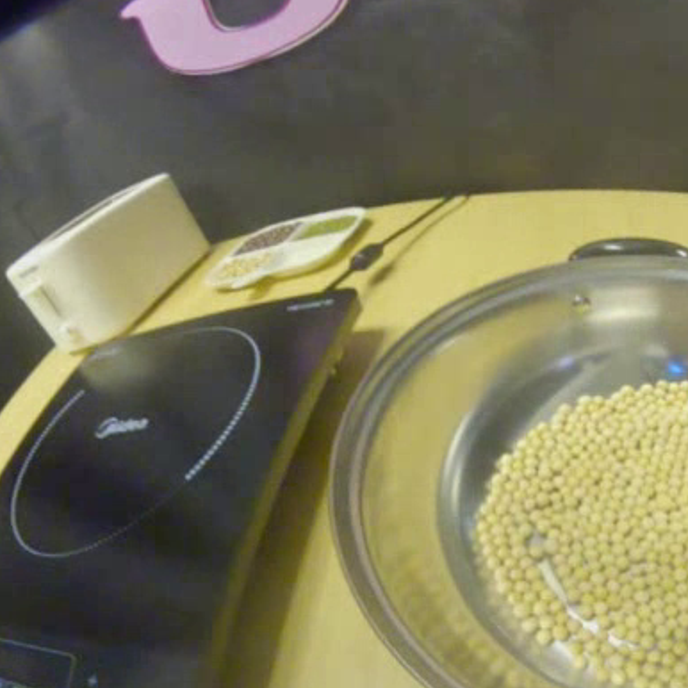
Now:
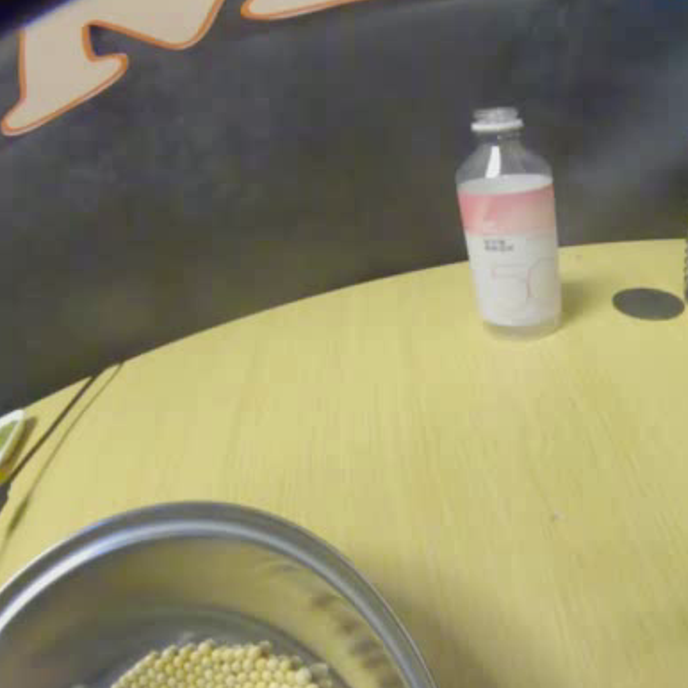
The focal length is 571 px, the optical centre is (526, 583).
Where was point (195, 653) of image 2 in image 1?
[666, 388]
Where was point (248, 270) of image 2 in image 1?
[626, 156]
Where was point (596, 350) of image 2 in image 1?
out of view
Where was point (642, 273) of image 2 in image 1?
out of view
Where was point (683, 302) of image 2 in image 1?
out of view
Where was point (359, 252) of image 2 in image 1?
out of view
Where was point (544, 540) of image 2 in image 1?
out of view
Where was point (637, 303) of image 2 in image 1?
out of view
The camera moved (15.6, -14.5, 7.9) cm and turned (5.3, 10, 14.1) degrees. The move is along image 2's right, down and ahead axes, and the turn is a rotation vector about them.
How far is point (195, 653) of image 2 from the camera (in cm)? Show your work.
In image 1: (666, 388)
Lens distortion: too large to triangulate
Depth by eye ≈ 24.1 cm
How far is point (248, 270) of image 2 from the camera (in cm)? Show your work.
In image 1: (626, 156)
Lens distortion: too large to triangulate
Depth by eye ≈ 40.0 cm
